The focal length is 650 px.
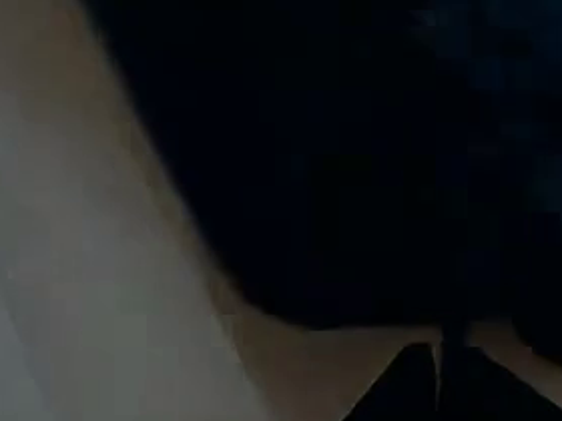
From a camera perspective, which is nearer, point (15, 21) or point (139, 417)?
point (139, 417)

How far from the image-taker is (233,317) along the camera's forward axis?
0.549 ft

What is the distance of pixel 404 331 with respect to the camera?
17.0 centimetres

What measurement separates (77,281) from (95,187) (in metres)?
0.03

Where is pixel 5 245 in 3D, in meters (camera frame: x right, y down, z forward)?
(-0.065, 0.009, 0.166)

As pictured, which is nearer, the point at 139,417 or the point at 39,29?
the point at 139,417

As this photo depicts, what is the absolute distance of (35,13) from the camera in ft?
0.63

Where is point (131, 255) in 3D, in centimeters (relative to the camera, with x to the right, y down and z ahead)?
(-3.6, 1.2, 17.0)

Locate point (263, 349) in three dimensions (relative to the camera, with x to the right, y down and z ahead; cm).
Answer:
(-0.4, 3.5, 16.5)

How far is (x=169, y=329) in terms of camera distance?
16.4 centimetres

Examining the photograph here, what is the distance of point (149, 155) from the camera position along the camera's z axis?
181 mm

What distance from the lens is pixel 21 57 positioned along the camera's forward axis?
187 millimetres

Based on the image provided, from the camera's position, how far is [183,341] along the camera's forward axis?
0.16 m

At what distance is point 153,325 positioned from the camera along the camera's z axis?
16.4cm

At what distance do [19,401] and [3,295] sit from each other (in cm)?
2.5

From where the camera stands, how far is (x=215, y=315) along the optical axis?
0.17 metres

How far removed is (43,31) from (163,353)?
0.310ft

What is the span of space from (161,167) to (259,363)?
58 millimetres

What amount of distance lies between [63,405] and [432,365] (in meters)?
0.10
